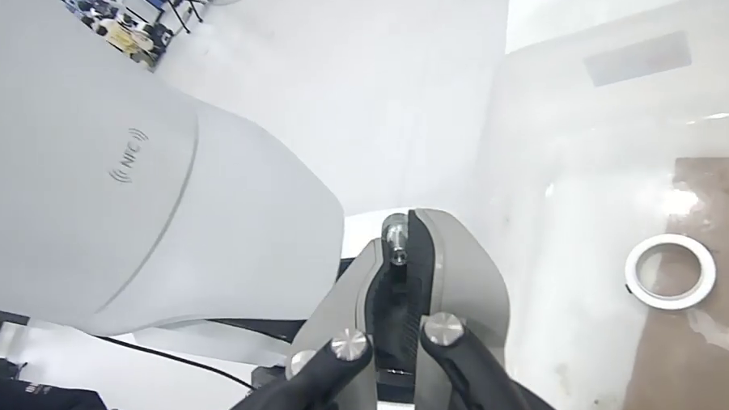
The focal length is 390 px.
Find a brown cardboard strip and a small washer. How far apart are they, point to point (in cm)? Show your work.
Brown cardboard strip: pixel (688, 390), depth ≈ 22.4 cm
Small washer: pixel (707, 265), depth ≈ 23.6 cm
Difference across the image ≈ 7.5 cm
Depth difference = 23.6 − 22.4 = 1.2 cm
Total distance = √(difference across the image² + depth difference²) = √(7.5² + 1.2²) = 7.6 cm
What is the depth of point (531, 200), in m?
0.33
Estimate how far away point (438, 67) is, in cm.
184.9
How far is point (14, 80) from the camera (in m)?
0.20
